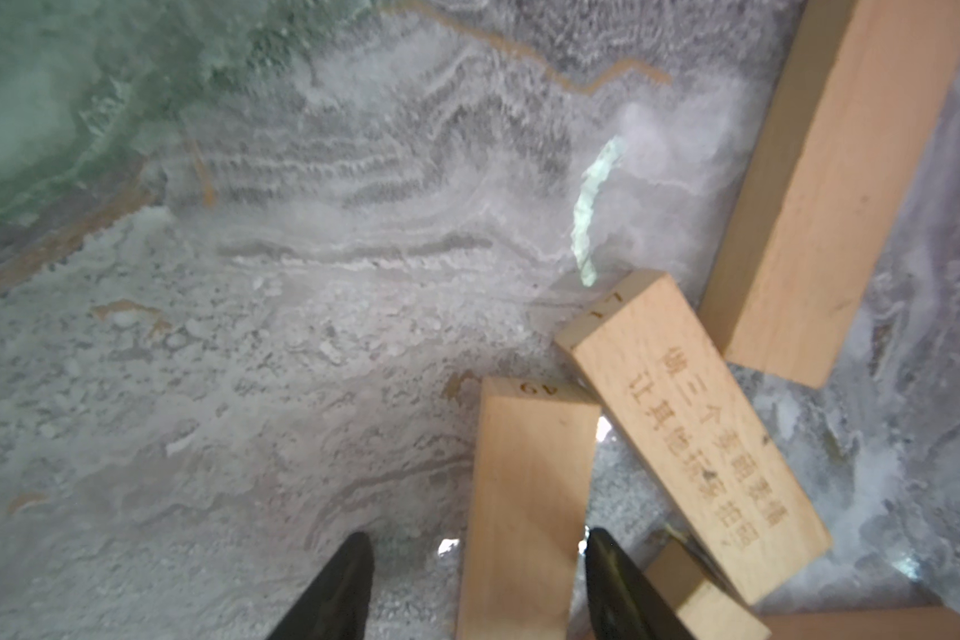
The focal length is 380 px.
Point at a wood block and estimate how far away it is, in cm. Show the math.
Position in the image: (538, 419)
Endpoints: (469, 525), (582, 537)
Span in the image = √((582 - 469)² + (537 - 525)²) = 114 px
Physical span ≈ 2.5 cm
Distance = focal length · physical span / span in the image = 380 · 2.5 / 114 = 8.3 cm
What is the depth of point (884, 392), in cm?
9.9
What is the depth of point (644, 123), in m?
0.08
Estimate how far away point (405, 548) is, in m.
0.10
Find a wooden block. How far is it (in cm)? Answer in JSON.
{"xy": [868, 74], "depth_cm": 7.1}
